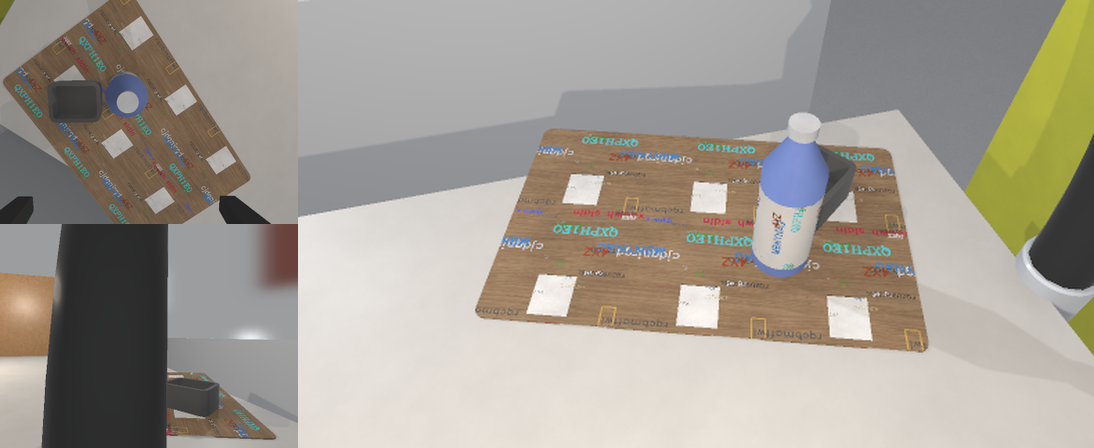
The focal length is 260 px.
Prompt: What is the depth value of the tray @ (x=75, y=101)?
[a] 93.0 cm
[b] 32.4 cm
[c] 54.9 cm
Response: c

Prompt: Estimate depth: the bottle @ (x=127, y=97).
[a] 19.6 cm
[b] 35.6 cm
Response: b

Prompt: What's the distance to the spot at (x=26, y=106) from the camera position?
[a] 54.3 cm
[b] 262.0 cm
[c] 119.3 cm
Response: a

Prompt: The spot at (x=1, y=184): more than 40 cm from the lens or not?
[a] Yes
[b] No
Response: a

